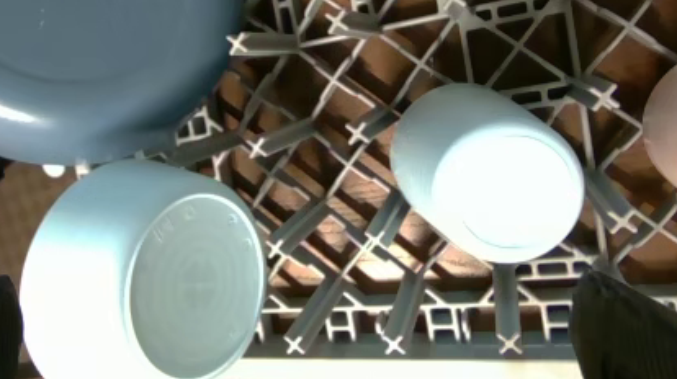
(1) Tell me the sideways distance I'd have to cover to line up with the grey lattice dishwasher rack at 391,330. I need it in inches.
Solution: 1.8 in to the right
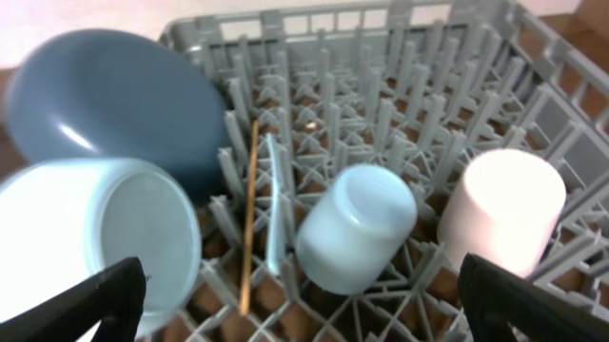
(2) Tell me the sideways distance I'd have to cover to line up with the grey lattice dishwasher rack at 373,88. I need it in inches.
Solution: 3.3 in to the right
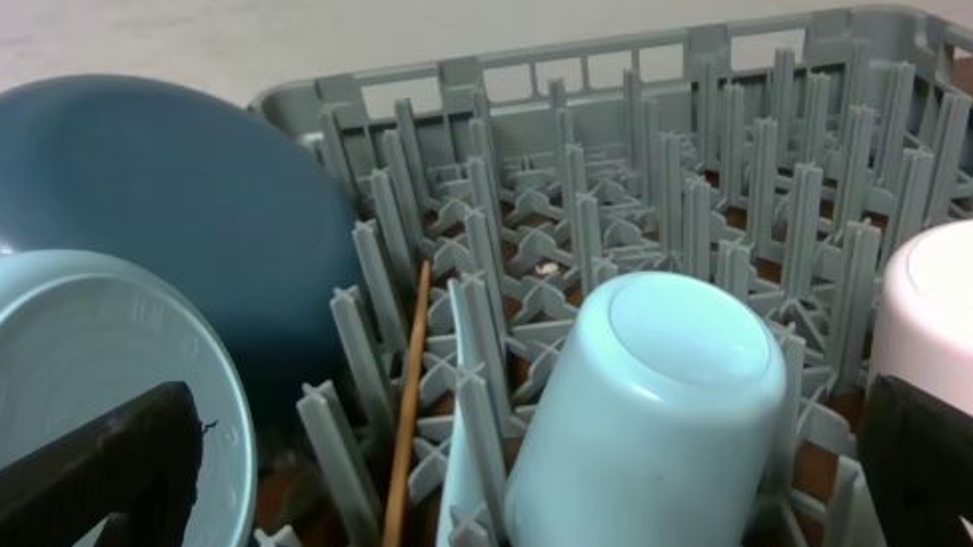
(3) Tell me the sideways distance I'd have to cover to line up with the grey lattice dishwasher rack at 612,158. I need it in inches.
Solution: 2.4 in to the right
